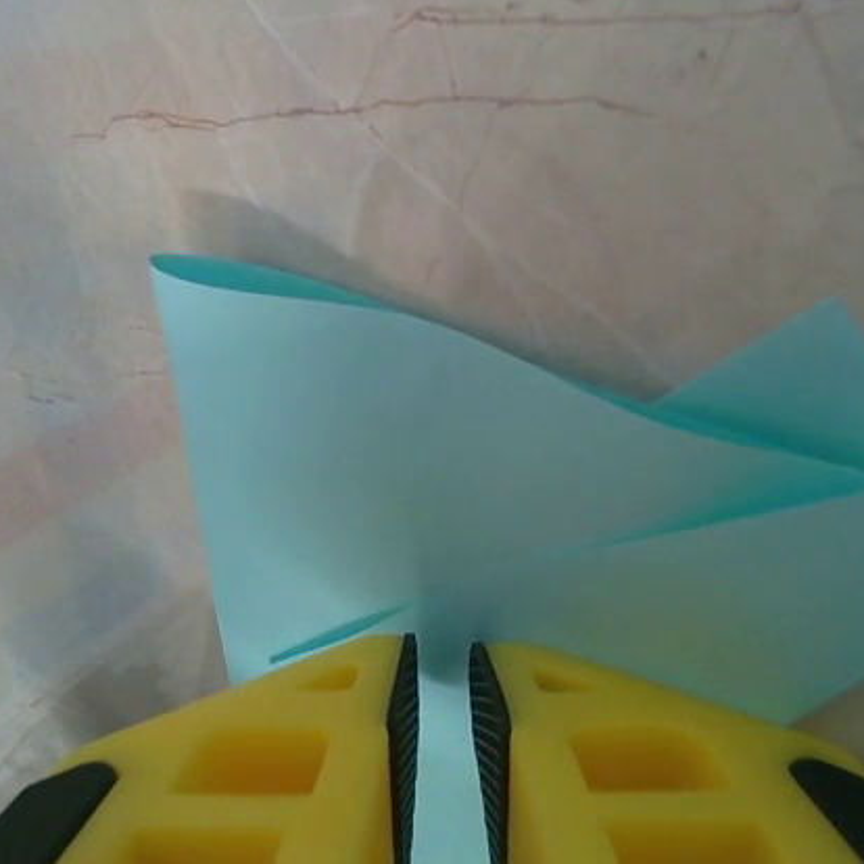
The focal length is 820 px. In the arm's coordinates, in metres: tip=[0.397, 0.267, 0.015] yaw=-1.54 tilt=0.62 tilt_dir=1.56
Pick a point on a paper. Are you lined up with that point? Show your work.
Paper: pixel (468, 491)
Going straight down, the gripper lands at: (460, 664)
Gap right in the picture ≈ 0.002 m
Gap up in the picture ≈ 0.025 m
Picture right, in the arm's axes = (cos(yaw), sin(yaw)) = (cos(-1.54), sin(-1.54)) = (0.031, -1.000)
Picture up, in the arm's axes = (-sin(yaw), cos(yaw)) = (1.000, 0.031)
Move = gap right × picture right + gap up × picture up = 0.002 × (0.031, -1.000) + 0.025 × (1.000, 0.031) = (0.025, -0.001) m
Target = tip + move = (0.397, 0.267) + (0.025, -0.001) = (0.422, 0.266) m
Length of the move = √(0.025² + (-0.001)²) = 0.025 m
Lined up (within 0.02 m)? 0.025 ≥ 0.02, so no
